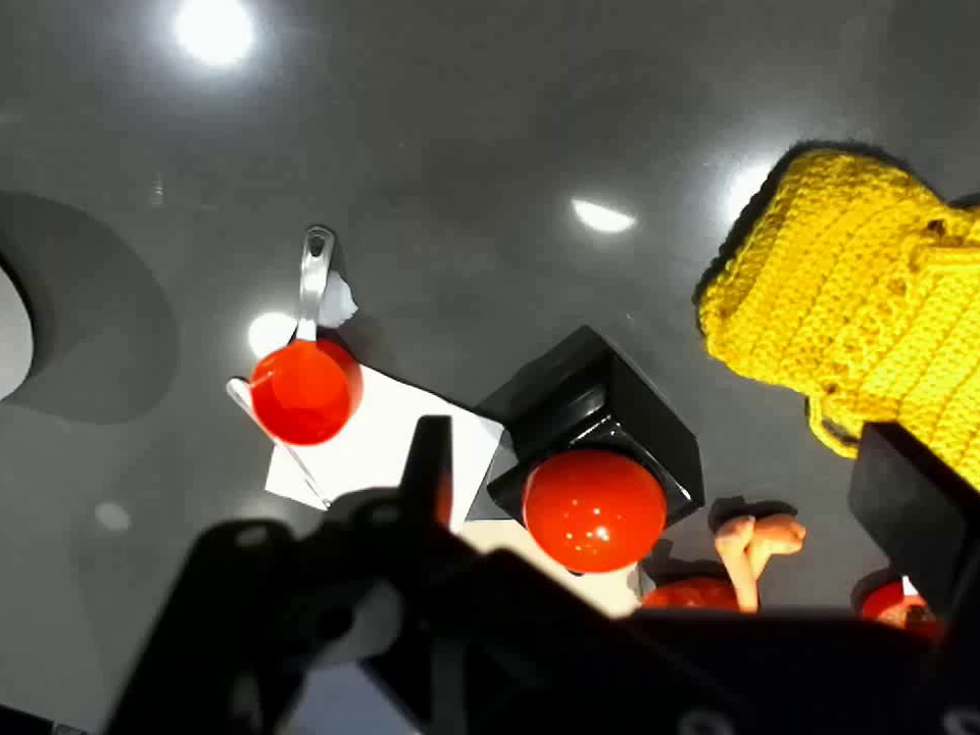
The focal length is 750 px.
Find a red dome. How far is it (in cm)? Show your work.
Location: (594, 510)
Edge pixels: (522, 514), (666, 506)
Span in pixels = √((666 − 522)² + (514 − 506)²) = 144 px
Real span ≈ 8.7 cm
Distance = focal length × real span ÷ span in pixels = 750 × 8.7 ÷ 144 = 45.3 cm
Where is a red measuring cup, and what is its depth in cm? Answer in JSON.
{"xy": [304, 394], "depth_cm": 52.4}
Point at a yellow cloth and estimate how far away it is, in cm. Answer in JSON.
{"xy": [948, 316], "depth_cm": 42.1}
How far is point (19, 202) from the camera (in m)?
0.509
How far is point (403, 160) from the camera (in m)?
0.464
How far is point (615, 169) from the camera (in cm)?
44.8
